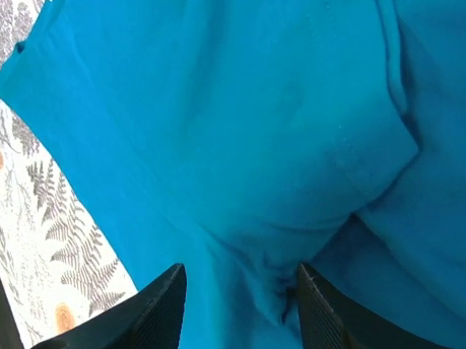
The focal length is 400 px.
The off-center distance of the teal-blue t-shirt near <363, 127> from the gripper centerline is 1.5 inches to the right.
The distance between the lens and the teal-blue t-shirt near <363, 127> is 5.0 inches.
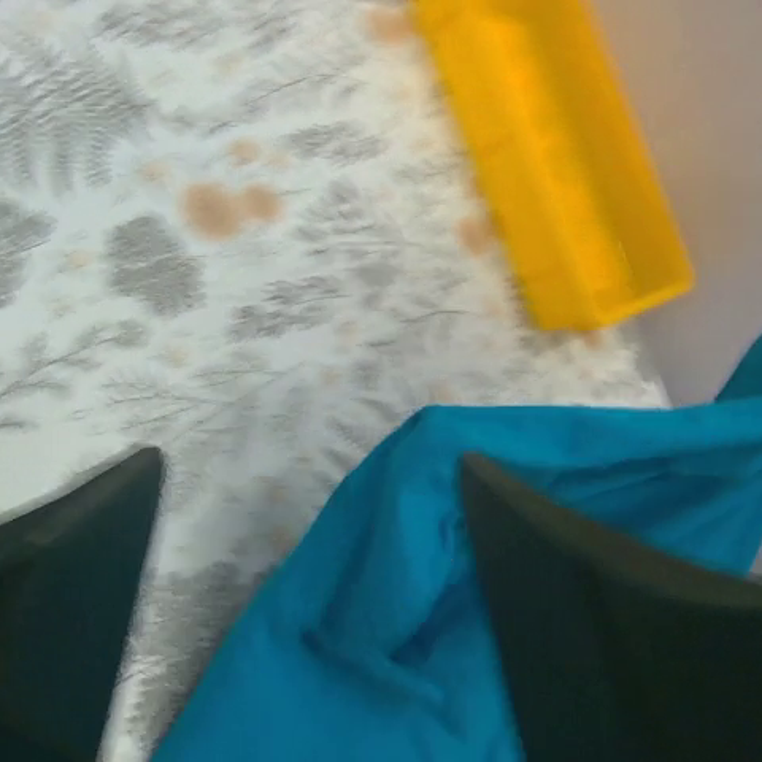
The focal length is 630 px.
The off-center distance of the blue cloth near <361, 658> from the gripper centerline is 1.0 inches to the right.
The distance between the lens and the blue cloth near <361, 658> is 11.4 inches.
